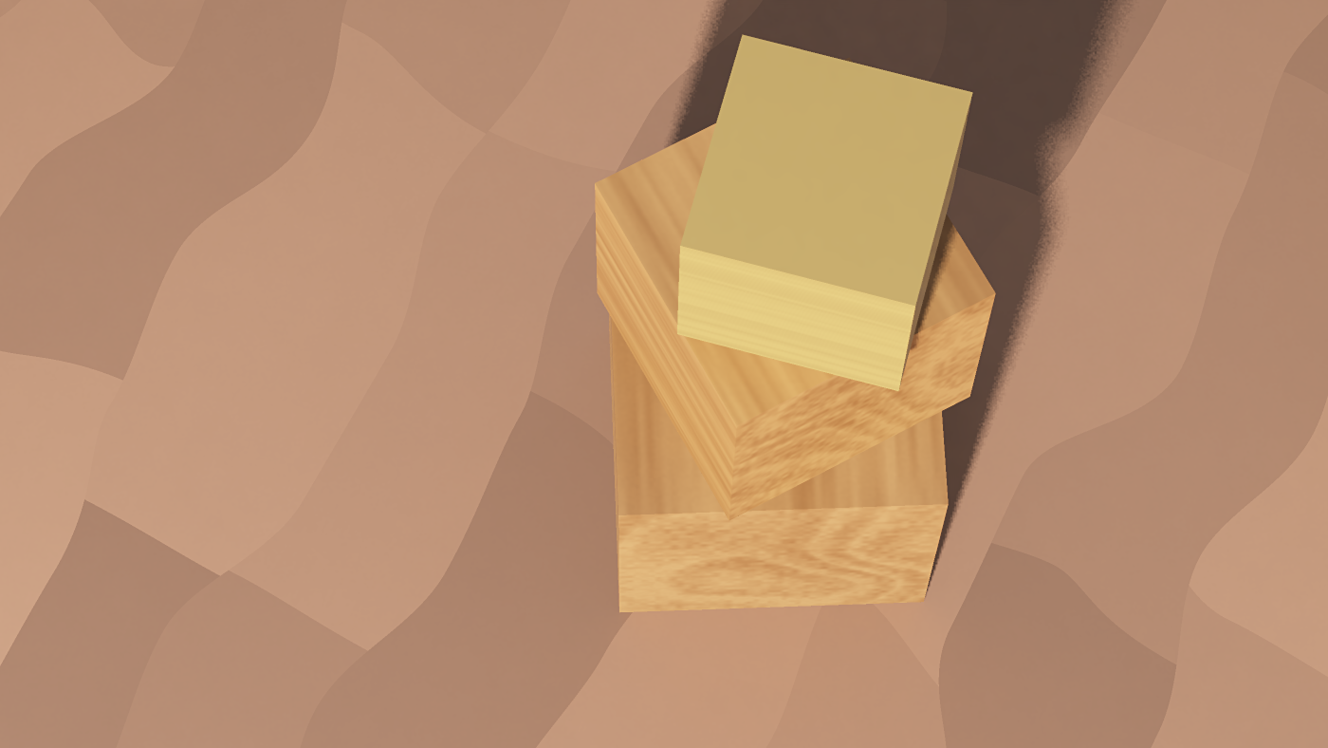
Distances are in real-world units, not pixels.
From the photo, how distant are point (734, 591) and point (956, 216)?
72mm

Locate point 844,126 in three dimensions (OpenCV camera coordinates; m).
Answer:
(0.022, -0.030, 0.444)

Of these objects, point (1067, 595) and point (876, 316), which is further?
point (1067, 595)

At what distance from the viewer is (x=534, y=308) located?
555mm

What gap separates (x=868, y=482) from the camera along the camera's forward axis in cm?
49.8

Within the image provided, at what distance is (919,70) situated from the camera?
0.569 meters

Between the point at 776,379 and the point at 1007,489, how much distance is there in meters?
0.091

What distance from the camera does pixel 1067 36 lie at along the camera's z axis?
57.2 cm

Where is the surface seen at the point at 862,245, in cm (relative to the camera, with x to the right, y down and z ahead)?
(2.4, -1.5, 43.9)

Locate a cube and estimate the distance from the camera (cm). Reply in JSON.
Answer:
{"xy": [820, 212], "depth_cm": 44.0}

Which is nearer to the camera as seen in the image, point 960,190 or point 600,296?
point 600,296

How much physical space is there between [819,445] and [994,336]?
75 millimetres

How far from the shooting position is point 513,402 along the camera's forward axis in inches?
21.63

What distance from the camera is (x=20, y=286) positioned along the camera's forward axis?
0.555m

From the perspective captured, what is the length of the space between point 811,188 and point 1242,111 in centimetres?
14.6

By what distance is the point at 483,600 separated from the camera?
0.538m

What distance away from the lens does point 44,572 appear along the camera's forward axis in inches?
21.24

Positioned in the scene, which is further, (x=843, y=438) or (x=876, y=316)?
(x=843, y=438)
